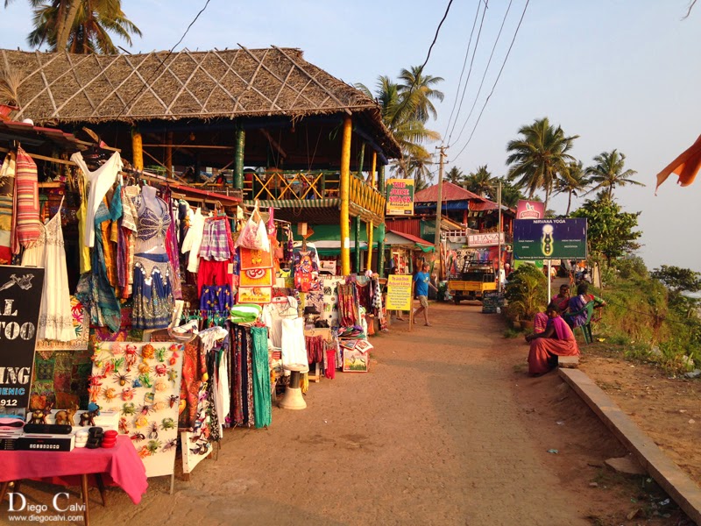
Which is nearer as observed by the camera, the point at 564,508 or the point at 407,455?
the point at 564,508

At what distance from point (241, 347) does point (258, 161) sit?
15.3 m

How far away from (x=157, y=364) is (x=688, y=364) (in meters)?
8.62

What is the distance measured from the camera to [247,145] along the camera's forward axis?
18859 mm

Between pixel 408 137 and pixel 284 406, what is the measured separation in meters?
27.4

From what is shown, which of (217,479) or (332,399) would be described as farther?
(332,399)

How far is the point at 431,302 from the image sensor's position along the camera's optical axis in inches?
1101

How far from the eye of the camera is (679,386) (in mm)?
7992

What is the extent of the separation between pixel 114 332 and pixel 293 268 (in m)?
4.95

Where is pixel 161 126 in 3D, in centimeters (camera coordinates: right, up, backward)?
(-486, 351, -1466)

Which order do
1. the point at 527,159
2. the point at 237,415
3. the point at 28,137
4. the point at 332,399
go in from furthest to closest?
the point at 527,159 → the point at 332,399 → the point at 237,415 → the point at 28,137

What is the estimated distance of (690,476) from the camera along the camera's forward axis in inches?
186

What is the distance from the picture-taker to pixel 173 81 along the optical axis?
592 inches

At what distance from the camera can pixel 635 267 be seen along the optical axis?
44.3m

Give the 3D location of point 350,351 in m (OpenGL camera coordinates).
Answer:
(0.01, -1.60, -10.27)

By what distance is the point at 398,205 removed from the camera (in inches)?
936

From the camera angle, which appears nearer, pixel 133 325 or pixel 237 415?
pixel 133 325

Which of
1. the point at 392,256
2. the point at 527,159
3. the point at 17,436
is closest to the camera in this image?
the point at 17,436

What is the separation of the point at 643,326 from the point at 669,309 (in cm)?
937

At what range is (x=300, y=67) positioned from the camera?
14.6m

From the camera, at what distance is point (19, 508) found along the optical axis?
434cm

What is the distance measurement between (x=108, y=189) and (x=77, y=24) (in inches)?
967

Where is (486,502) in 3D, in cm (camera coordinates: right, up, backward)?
(112, -198, -470)
